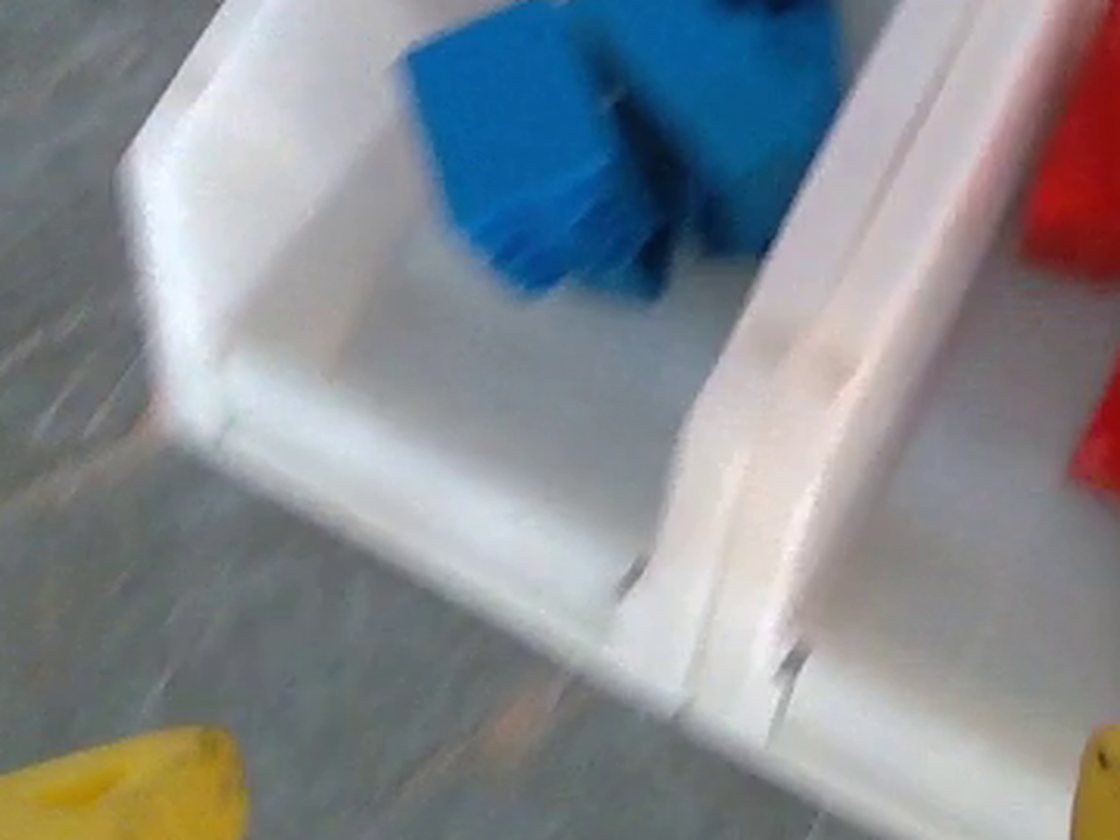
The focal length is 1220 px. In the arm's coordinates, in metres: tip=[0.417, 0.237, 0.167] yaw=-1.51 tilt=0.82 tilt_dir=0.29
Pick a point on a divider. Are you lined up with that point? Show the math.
Divider: at (894, 247)
Going straight down, the gripper lands at: (820, 768)
Offset right in the image ~ 0.018 m
Offset up in the image ~ 0.071 m
Image right, in the arm's axes = (cos(yaw), sin(yaw)) = (cos(-1.51), sin(-1.51)) = (0.061, -0.998)
Image up, in the arm's axes = (-sin(yaw), cos(yaw)) = (0.998, 0.061)
Move = offset right * image right + offset up * image up = 0.018 * (0.061, -0.998) + 0.071 * (0.998, 0.061) = (0.072, -0.014) m
New position = tip + move = (0.417, 0.237) + (0.072, -0.014) = (0.489, 0.223) m
Distance to move = sqrt(0.072**2 + (-0.014)**2) = 0.073 m
Lined up (within 0.02 m)? 0.073 >= 0.02, so no
